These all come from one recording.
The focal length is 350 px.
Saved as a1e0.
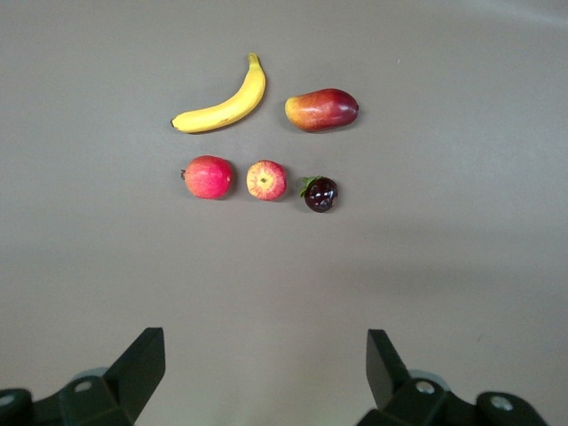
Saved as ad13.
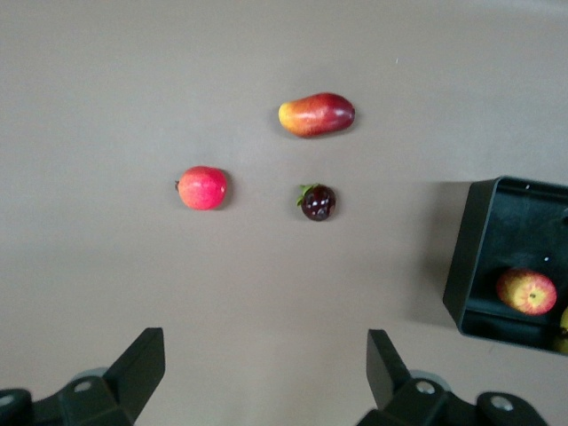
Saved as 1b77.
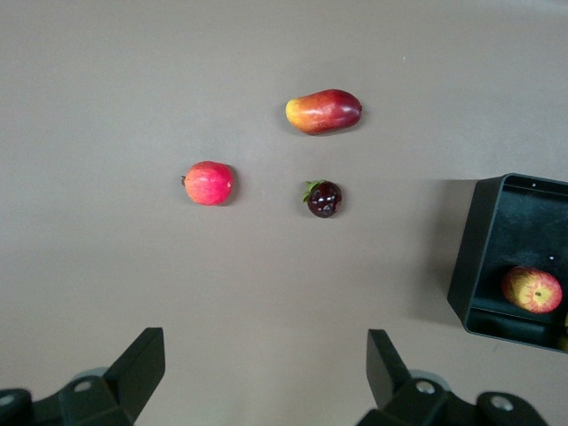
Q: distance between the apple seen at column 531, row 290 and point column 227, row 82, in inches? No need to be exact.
Roughly 24 inches.
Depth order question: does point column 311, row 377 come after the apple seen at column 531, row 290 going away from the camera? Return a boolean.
True
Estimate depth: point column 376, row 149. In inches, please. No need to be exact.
Roughly 23 inches.
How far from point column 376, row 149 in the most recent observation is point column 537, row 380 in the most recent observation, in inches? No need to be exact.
Roughly 20 inches.
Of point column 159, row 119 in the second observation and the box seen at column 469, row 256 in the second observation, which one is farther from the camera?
Point column 159, row 119 in the second observation.
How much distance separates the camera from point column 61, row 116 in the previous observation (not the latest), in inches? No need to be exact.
Roughly 25 inches.
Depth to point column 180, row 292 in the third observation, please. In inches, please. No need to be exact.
Roughly 26 inches.
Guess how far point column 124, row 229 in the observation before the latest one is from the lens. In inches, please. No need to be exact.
Roughly 26 inches.
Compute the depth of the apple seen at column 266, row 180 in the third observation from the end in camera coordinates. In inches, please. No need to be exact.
Roughly 22 inches.
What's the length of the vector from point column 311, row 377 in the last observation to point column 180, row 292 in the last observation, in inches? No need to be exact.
Roughly 12 inches.
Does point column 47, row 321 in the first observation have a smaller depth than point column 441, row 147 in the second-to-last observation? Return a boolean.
False
